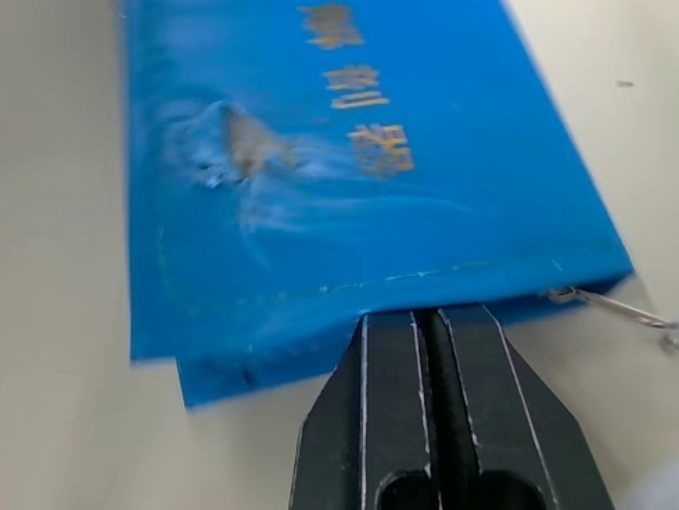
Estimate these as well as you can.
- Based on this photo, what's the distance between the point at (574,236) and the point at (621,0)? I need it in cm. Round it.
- 8cm
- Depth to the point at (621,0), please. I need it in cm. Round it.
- 14cm
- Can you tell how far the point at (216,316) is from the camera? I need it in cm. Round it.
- 9cm
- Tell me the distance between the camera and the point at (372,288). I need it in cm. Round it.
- 9cm
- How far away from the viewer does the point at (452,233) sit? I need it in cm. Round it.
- 10cm
